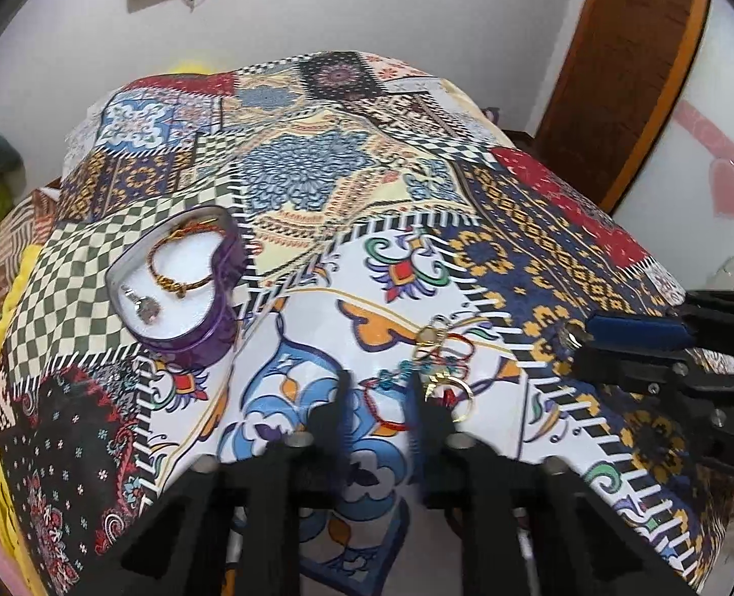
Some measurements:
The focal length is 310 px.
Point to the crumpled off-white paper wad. I don't see any crumpled off-white paper wad in this image.
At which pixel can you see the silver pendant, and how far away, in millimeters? column 145, row 305, 147 mm
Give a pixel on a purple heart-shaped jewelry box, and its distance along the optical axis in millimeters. column 187, row 300, 152 mm
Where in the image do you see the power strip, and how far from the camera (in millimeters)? I don't see a power strip.
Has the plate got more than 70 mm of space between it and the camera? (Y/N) I'd need a view that shows the plate, and this one doesn't.
